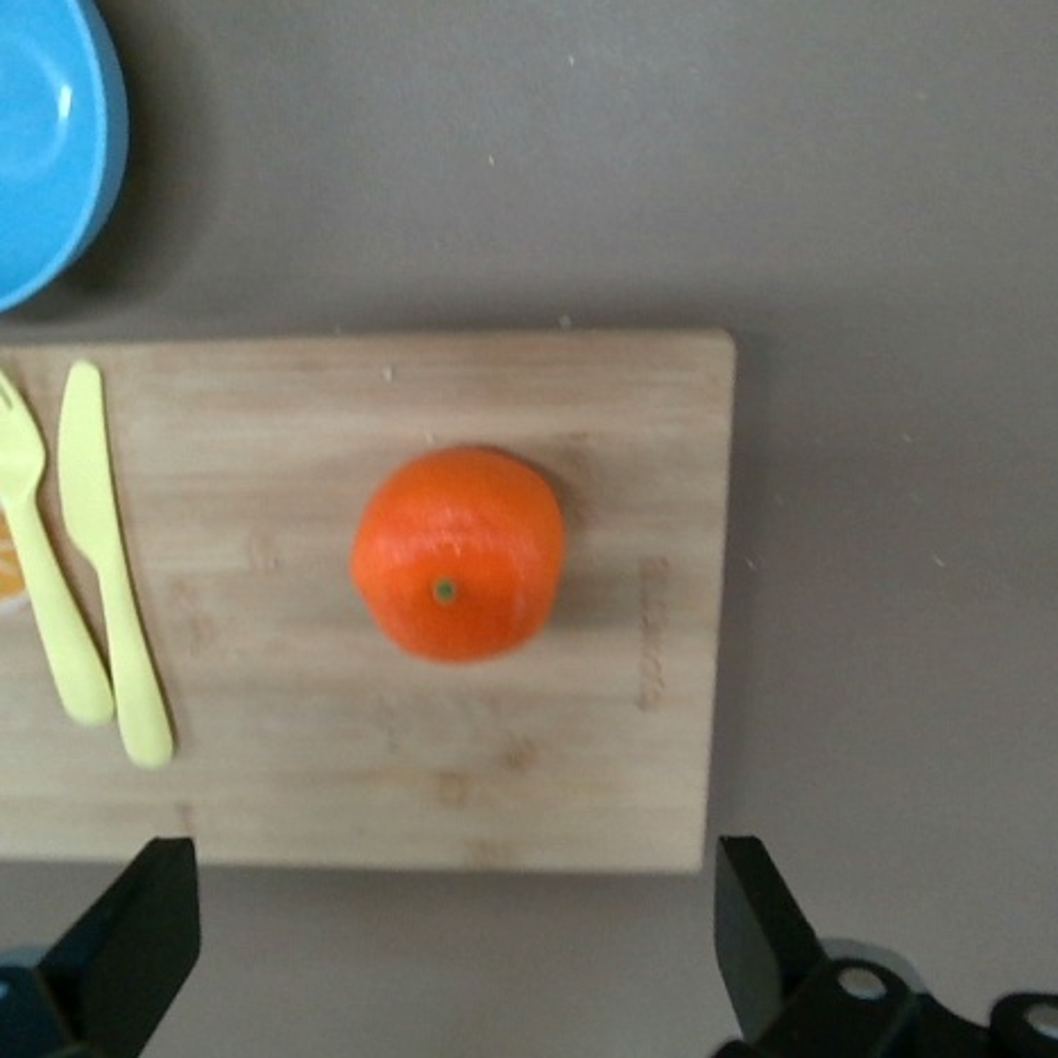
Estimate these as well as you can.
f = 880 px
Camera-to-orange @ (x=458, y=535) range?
28.2 centimetres
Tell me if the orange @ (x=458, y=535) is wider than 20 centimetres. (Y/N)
N
